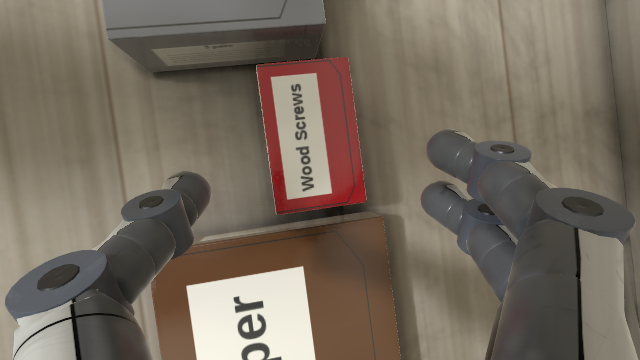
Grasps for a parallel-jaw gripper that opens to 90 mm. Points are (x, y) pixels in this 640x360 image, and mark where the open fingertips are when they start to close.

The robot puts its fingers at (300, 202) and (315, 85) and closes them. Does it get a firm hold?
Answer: No

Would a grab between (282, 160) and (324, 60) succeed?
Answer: No

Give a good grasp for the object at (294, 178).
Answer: [[249, 148], [363, 134]]

